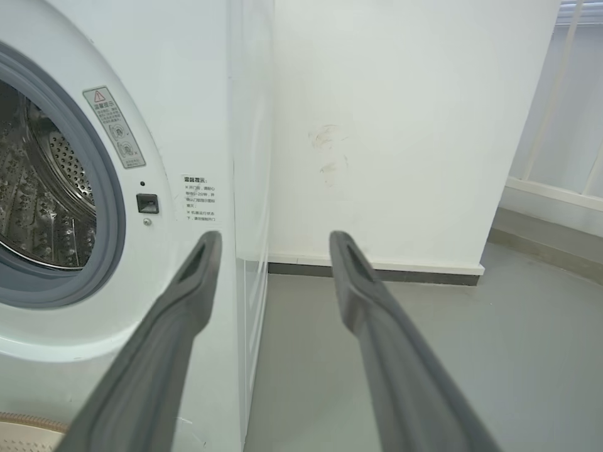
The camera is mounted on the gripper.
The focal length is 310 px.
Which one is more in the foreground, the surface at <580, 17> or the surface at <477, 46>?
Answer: The surface at <477, 46>
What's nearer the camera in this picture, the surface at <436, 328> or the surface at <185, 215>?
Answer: The surface at <185, 215>
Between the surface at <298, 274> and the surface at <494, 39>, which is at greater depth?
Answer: The surface at <298, 274>
